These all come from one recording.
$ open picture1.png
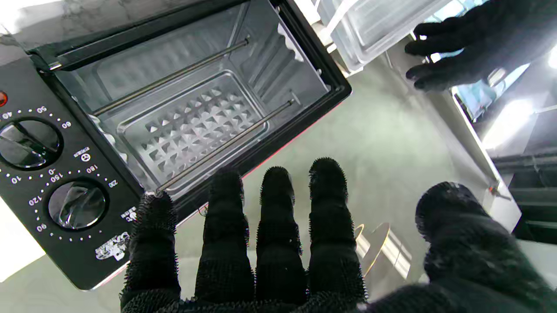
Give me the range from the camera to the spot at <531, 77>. I'd estimate 104.1 in.
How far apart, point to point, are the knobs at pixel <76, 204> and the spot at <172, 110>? Straight line: 9.7 in.
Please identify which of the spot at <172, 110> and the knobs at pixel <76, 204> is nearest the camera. Closer: the knobs at pixel <76, 204>
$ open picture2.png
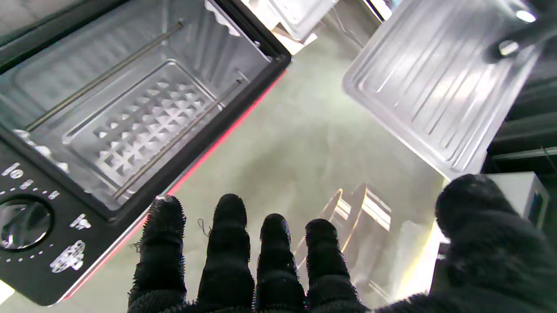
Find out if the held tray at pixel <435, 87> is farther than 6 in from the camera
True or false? True
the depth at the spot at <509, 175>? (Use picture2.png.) I'd estimate 89.1 in.
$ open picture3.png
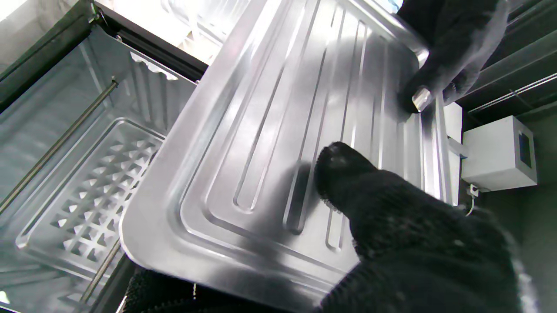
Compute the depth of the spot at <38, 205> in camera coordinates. 11.9 in from the camera.
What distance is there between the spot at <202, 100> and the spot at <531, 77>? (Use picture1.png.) Just about 152.8 in.
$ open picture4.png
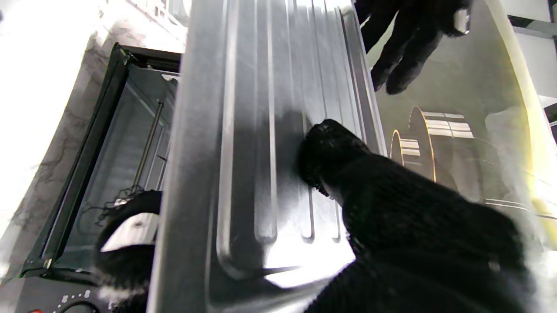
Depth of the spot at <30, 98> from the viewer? Roughly 8.3 in from the viewpoint.
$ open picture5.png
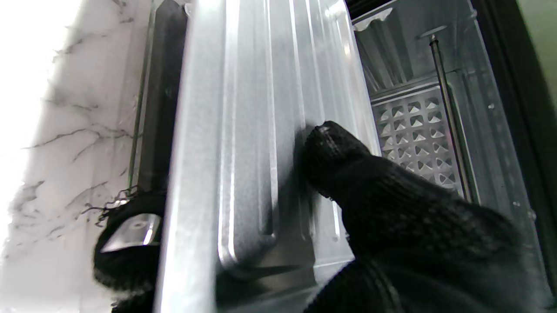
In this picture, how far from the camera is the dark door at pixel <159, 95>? The camera is 5.0 in from the dark door at pixel <159, 95>.
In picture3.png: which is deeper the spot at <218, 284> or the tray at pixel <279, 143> The more distant is the tray at pixel <279, 143>.
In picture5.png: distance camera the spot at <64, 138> Roughly 4.2 in.
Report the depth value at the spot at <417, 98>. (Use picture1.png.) 44.1 in.
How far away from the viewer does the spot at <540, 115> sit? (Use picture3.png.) That's 88.4 in.
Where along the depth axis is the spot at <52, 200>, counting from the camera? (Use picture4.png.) Close to 9.9 in.
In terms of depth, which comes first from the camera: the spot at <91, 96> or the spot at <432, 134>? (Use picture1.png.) I'd say the spot at <91, 96>.
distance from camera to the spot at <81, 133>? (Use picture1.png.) Roughly 7.3 in from the viewpoint.
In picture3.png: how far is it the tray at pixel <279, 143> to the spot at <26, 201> Best guess: 14.3 in.
